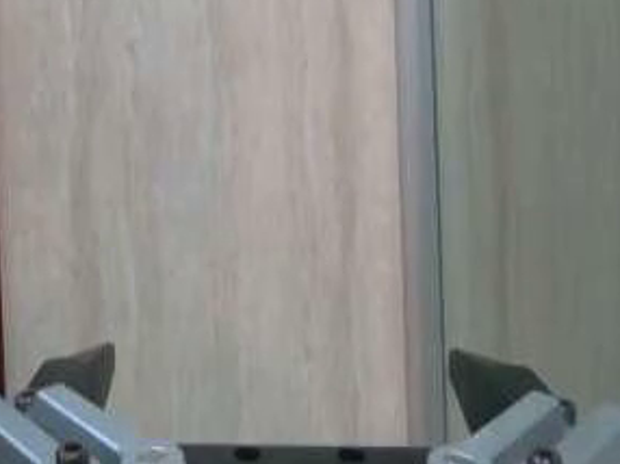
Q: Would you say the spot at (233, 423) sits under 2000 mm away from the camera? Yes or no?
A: Yes.
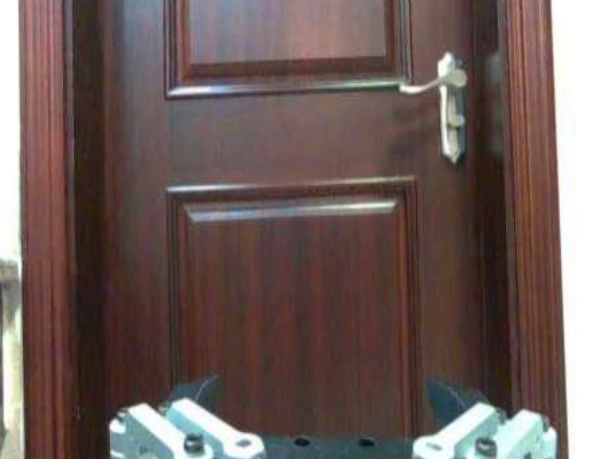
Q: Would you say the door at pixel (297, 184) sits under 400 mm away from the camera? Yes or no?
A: No.
